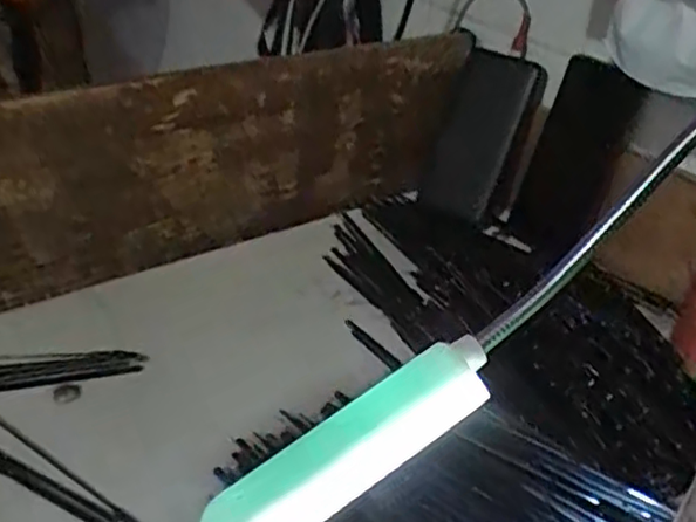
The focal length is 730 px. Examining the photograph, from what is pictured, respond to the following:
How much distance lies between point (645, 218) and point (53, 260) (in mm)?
452

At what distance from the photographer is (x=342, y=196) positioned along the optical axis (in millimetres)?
678

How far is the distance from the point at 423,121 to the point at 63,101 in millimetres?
318

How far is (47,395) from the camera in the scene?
1.574ft

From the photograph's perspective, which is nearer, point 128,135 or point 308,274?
point 128,135

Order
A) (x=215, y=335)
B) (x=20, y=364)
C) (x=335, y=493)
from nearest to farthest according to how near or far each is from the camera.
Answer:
1. (x=335, y=493)
2. (x=20, y=364)
3. (x=215, y=335)

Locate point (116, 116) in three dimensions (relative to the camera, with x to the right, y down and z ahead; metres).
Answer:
(-0.161, -0.101, 0.510)

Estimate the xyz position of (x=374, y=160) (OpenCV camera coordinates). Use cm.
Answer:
(2.4, -9.2, 67.0)

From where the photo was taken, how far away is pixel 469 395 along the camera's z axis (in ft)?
0.633

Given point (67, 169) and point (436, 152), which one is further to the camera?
point (436, 152)

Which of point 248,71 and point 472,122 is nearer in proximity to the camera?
point 248,71

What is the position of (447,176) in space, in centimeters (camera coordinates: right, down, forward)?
(9.3, -8.0, 69.2)

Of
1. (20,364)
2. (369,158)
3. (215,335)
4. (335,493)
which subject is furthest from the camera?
(369,158)

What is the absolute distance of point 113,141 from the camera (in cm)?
52.3

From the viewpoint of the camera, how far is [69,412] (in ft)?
1.557

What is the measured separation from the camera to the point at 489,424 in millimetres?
429

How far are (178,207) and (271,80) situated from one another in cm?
12.6

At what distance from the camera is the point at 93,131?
0.511 metres

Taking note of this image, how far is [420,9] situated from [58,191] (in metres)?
0.339

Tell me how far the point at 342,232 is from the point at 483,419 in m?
0.261

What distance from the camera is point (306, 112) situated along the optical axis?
603 millimetres

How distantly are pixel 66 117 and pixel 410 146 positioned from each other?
309mm

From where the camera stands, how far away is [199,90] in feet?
1.814
